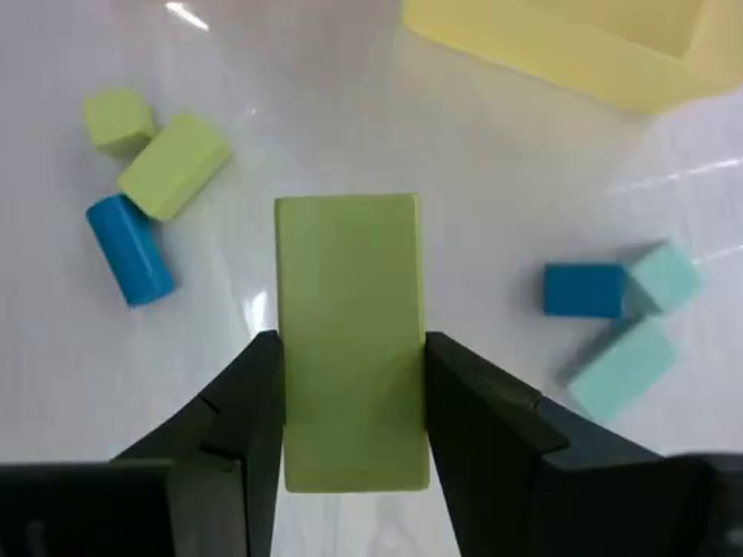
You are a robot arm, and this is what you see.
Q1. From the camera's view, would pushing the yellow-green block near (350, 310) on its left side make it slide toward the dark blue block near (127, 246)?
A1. No.

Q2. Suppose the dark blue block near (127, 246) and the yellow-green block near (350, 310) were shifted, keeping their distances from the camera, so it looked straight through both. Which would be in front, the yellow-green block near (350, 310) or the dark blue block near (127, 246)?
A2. The yellow-green block.

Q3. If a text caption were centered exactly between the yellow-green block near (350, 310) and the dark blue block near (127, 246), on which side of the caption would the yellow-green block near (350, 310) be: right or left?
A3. Right.

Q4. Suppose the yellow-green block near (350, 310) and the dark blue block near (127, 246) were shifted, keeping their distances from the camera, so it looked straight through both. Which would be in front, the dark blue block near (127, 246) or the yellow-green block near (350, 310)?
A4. The yellow-green block.

